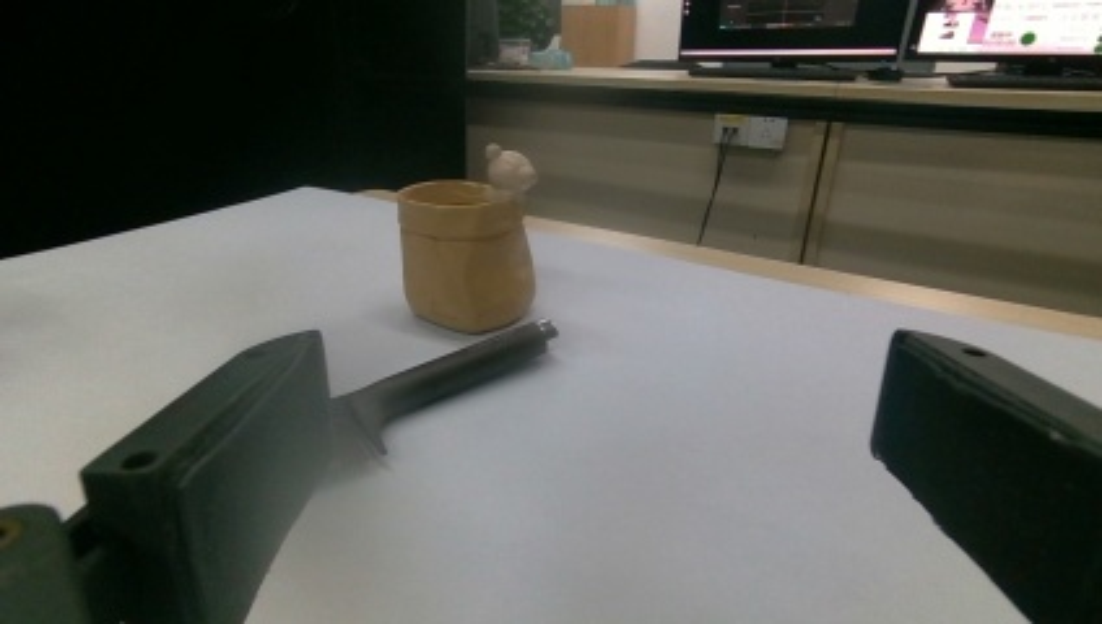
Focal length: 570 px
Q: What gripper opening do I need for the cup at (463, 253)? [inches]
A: 3.0 inches or so.
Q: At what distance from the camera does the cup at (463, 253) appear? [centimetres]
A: 32.3 centimetres from the camera.
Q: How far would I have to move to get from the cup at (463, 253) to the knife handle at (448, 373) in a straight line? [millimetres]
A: About 76 millimetres apart.
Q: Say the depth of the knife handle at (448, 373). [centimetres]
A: Maybe 28.1 centimetres.
